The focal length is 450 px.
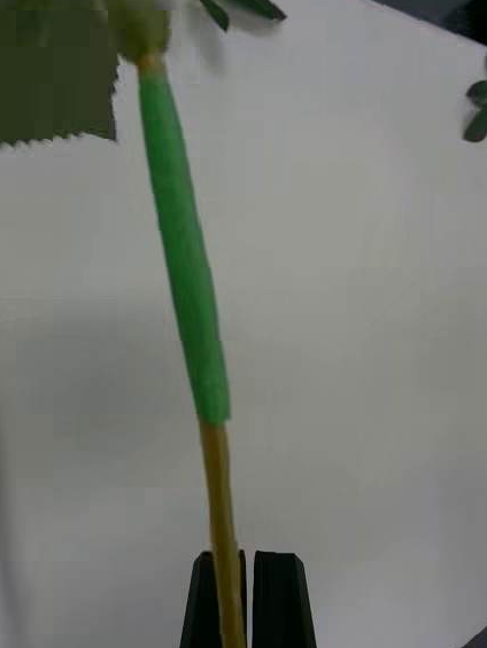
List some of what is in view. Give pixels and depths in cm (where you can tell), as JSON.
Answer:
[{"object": "white counter", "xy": [370, 352], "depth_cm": 44.7}, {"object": "flower stem", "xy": [187, 259]}]

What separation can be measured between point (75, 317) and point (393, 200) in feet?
1.17

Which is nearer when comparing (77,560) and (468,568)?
(77,560)

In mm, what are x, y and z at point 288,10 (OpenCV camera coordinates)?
(43, -300, 437)

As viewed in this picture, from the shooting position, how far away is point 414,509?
18.07 inches

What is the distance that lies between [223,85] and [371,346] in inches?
10.85

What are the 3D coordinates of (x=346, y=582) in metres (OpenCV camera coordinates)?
(0.095, 0.239, 0.403)

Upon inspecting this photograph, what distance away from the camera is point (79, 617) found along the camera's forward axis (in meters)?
0.29

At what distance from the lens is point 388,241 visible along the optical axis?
47.8 cm

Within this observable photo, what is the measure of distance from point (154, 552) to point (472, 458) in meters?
0.39

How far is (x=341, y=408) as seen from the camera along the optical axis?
42.1 cm

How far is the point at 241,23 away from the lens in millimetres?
405

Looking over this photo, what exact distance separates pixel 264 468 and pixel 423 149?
0.41 m

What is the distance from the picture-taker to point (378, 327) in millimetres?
457

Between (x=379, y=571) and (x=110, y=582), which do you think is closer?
(x=110, y=582)

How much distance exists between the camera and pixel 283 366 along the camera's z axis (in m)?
0.39

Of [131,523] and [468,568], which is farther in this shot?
[468,568]

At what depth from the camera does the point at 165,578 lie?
317 mm
